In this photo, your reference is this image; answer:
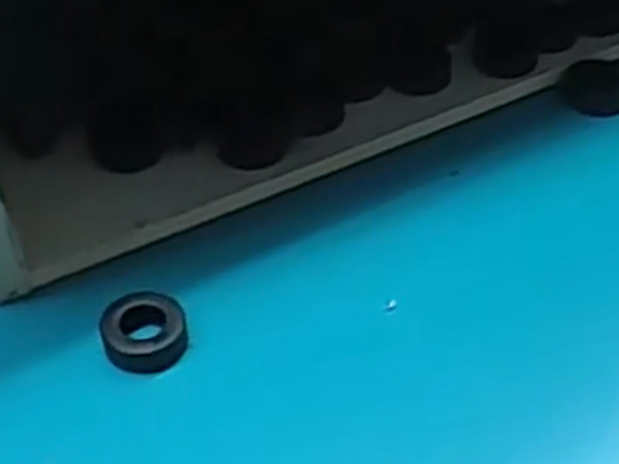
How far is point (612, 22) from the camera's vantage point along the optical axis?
2.314 feet

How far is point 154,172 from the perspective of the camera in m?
0.577

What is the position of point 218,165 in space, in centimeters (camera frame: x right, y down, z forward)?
(-5.0, -3.6, 58.6)

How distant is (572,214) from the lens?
1.912 feet

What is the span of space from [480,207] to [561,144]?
90mm

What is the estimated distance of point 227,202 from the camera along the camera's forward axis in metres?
0.572

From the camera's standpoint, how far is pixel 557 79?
2.188ft

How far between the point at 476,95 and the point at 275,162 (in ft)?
0.464

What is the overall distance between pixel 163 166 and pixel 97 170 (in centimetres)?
3.5

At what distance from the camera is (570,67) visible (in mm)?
671

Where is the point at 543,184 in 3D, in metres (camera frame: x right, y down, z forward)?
(0.136, -0.028, 0.603)

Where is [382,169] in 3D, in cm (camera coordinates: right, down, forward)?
(4.3, -3.6, 60.3)

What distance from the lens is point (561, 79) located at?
66.8 centimetres

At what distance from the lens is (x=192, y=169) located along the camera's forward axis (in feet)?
1.906

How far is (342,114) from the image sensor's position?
61.1 cm

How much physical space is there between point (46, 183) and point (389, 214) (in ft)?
0.592

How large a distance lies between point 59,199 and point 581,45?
35.3 centimetres
